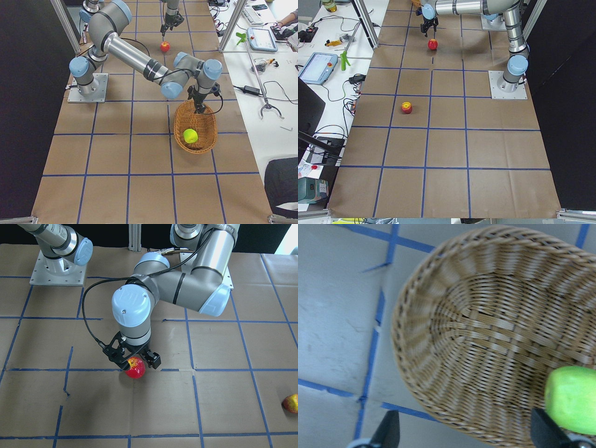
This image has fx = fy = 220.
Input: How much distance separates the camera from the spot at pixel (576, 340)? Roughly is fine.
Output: 29 centimetres
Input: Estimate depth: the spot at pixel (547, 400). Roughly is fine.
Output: 27 centimetres
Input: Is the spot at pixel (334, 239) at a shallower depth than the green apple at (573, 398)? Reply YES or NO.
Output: NO
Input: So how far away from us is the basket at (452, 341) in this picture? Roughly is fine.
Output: 30 centimetres
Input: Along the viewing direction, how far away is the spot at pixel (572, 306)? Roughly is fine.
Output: 29 centimetres
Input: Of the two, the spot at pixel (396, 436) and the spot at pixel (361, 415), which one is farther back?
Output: The spot at pixel (361, 415)
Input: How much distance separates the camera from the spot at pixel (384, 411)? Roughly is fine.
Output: 33 centimetres
